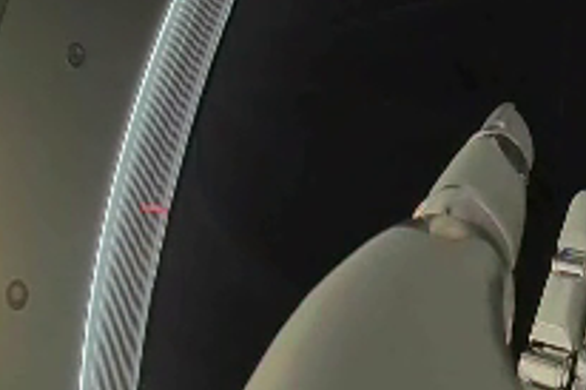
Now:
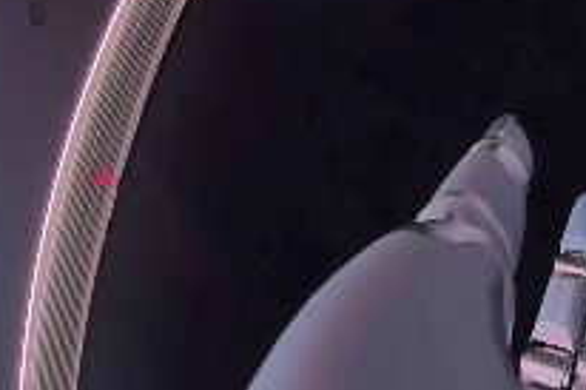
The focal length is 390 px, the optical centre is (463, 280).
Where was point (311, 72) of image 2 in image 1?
[353, 89]
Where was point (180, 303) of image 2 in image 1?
[235, 325]
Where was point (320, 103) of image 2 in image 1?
[364, 119]
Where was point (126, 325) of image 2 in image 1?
[181, 350]
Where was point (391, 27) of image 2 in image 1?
[429, 37]
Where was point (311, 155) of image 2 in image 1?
[359, 171]
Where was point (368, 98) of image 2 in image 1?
[412, 110]
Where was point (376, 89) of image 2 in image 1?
[420, 101]
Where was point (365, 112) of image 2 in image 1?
[410, 124]
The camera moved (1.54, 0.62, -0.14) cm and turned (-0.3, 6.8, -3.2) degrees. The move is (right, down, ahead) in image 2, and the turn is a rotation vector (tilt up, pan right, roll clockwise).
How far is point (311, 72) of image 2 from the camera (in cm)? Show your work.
In image 1: (353, 89)
Lens distortion: too large to triangulate
Depth by eye ≈ 77.7 cm
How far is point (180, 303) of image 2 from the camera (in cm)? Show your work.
In image 1: (235, 325)
Lens distortion: too large to triangulate
Depth by eye ≈ 76.9 cm
